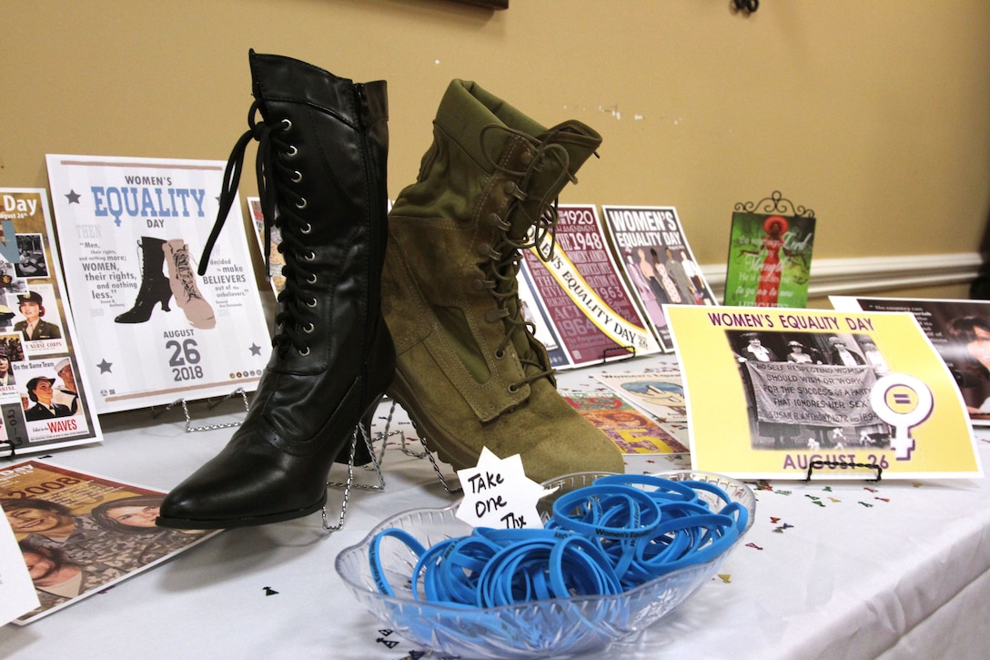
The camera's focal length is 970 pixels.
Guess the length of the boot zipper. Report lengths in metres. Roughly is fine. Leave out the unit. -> 0.18
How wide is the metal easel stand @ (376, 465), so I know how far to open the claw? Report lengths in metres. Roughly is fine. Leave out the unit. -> 0.09
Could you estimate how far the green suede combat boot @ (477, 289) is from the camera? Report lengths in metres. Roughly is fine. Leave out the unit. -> 0.70
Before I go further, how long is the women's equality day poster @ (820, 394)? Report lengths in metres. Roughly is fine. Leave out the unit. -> 0.23
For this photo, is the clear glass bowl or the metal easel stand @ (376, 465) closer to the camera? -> clear glass bowl
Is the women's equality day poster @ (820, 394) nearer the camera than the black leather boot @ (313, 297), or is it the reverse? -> black leather boot
